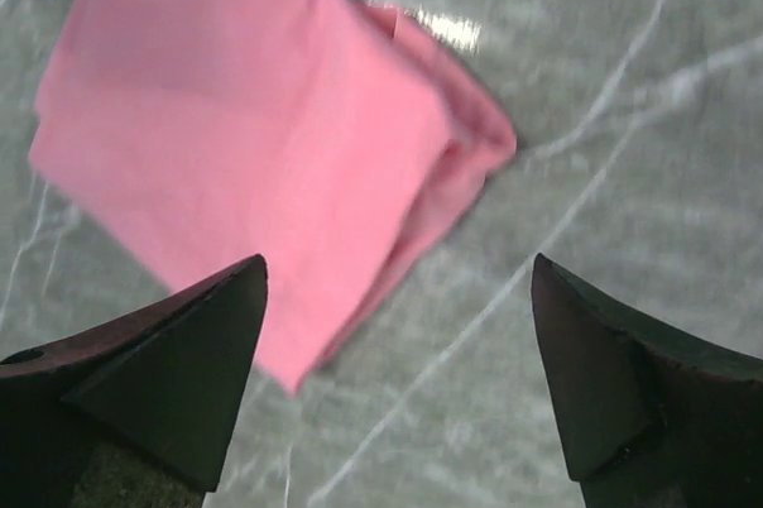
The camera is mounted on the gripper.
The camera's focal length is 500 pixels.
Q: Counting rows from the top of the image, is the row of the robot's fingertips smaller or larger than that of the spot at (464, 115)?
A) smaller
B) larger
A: B
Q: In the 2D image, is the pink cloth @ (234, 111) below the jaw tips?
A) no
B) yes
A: A
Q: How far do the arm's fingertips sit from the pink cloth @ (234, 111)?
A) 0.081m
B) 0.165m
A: B
